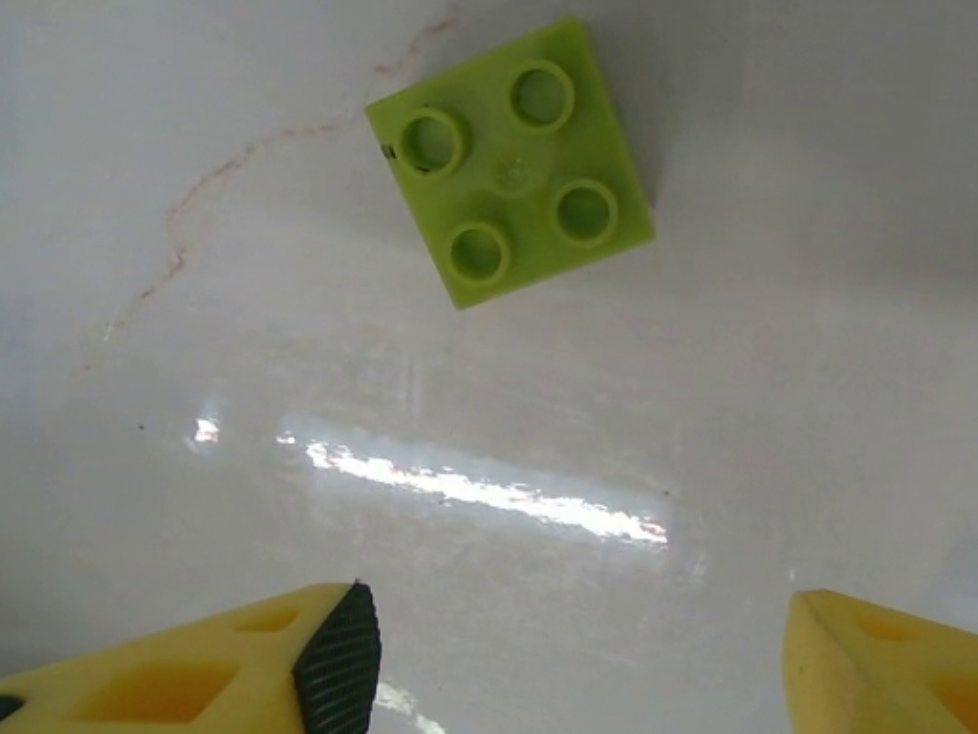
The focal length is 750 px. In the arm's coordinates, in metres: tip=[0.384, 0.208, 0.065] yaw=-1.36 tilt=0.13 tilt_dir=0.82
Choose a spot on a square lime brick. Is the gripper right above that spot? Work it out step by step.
Square lime brick: pixel (514, 161)
Going straight down, the gripper lands at: (596, 440)
Gap right in the picture ≈ -0.011 m
Gap up in the picture ≈ 0.053 m
Picture right, in the arm's axes = (cos(yaw), sin(yaw)) = (cos(-1.36), sin(-1.36)) = (0.209, -0.978)
Picture up, in the arm's axes = (-sin(yaw), cos(yaw)) = (0.978, 0.209)
Move = gap right × picture right + gap up × picture up = -0.011 × (0.209, -0.978) + 0.053 × (0.978, 0.209) = (0.050, 0.022) m
Target = tip + move = (0.384, 0.208) + (0.050, 0.022) = (0.434, 0.230) m
Length of the move = √(0.050² + 0.022²) = 0.055 m
Lined up (within 0.02 m)? 0.055 ≥ 0.02, so no
